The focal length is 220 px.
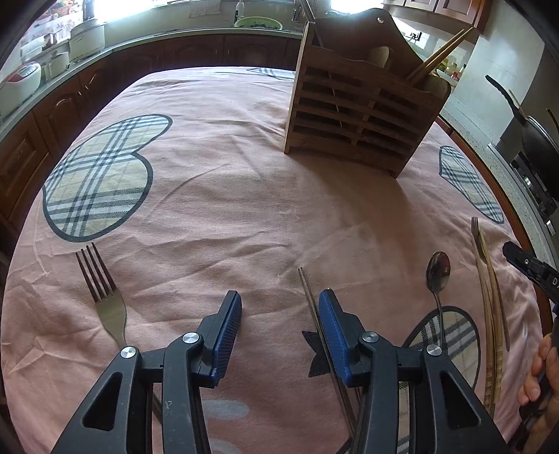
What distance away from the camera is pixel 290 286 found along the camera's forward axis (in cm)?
13.8

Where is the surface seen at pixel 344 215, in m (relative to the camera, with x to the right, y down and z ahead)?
(0.055, -0.010, 0.182)

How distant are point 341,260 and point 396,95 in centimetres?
15.9

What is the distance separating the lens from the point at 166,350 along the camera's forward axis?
0.213 feet

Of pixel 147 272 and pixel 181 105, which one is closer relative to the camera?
pixel 147 272

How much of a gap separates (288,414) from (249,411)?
22 mm

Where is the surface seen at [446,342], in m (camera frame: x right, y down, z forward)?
(0.142, 0.095, 0.126)

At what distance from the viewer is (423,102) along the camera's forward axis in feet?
0.501

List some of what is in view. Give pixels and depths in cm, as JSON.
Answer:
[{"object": "spoon", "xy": [438, 276], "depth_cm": 15.0}, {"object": "fork", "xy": [104, 298], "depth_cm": 10.7}, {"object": "wooden utensil holder", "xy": [363, 106], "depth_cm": 17.1}, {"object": "worktop", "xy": [241, 194], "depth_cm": 17.5}]

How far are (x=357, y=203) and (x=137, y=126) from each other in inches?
11.01

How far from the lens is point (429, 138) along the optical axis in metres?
0.353

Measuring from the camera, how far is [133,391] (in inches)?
1.72

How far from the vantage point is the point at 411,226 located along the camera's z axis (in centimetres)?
19.1

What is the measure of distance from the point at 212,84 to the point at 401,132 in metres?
0.311

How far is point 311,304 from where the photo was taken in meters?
0.133

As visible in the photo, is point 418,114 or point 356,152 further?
point 356,152

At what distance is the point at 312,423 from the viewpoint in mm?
89

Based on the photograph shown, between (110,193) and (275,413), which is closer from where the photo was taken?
(275,413)
